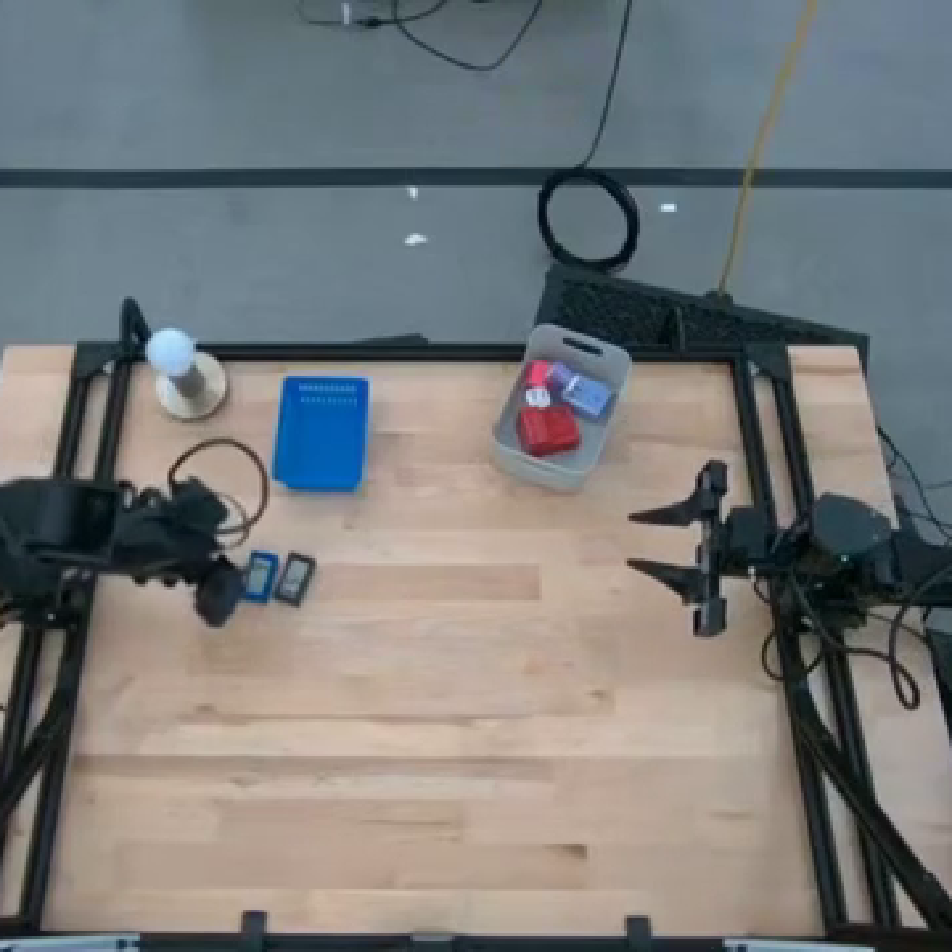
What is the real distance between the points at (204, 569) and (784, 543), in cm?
60.0
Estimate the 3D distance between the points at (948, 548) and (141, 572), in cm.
82.3
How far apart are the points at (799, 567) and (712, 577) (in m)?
0.09
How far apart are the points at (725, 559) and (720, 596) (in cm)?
4.0
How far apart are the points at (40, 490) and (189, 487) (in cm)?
15.9
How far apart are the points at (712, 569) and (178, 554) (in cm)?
52.9
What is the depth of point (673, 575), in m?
0.86
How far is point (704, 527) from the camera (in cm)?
89.2
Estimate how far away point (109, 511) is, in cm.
78.1
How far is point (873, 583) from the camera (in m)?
0.83
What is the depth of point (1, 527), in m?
0.74
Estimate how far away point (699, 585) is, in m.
0.84
